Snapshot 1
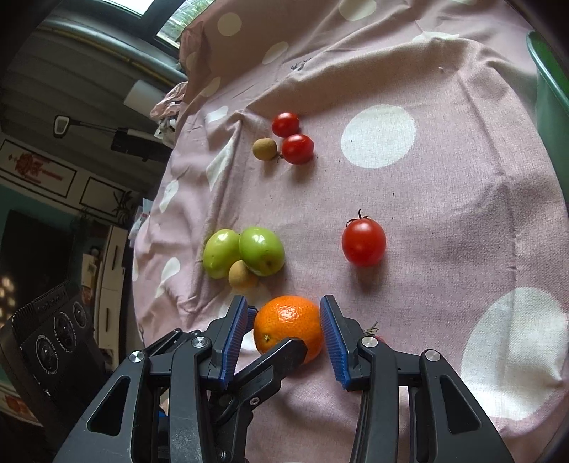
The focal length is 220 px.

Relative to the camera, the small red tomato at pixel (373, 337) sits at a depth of 8 cm.
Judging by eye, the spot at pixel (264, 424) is 11 cm from the camera.
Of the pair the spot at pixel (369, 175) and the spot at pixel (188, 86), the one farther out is the spot at pixel (188, 86).
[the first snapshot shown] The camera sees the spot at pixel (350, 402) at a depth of 9 cm.
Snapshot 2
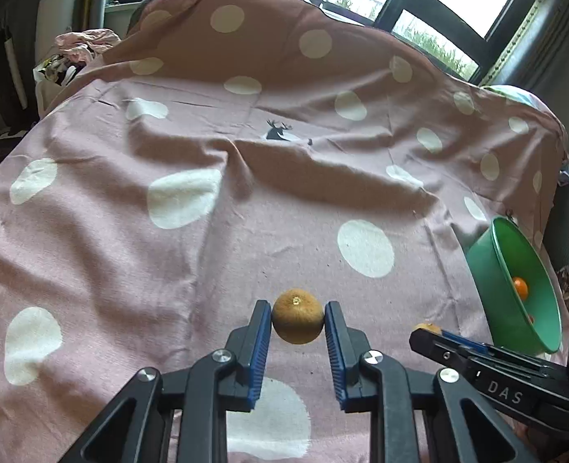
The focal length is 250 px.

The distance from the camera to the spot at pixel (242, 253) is 20 cm.
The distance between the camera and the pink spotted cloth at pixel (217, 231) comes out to 19 cm.
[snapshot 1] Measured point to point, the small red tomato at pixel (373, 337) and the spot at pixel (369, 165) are 12 cm apart.
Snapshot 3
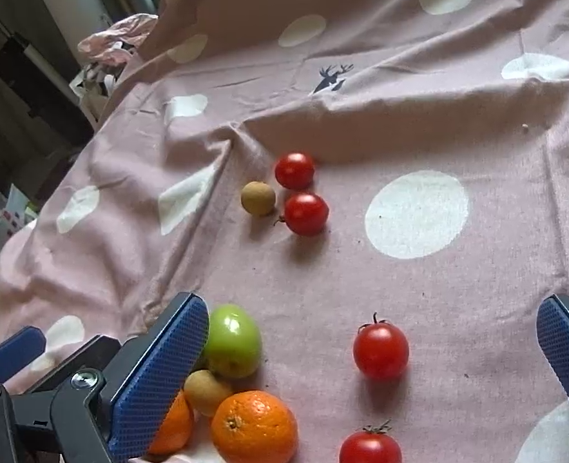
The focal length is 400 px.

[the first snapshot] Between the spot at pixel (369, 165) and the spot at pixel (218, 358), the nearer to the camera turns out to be the spot at pixel (218, 358).
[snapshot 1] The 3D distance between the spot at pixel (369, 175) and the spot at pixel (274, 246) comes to 9 cm.
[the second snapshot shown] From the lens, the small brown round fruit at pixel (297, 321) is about 11 cm away.
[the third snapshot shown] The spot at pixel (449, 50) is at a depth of 32 cm.
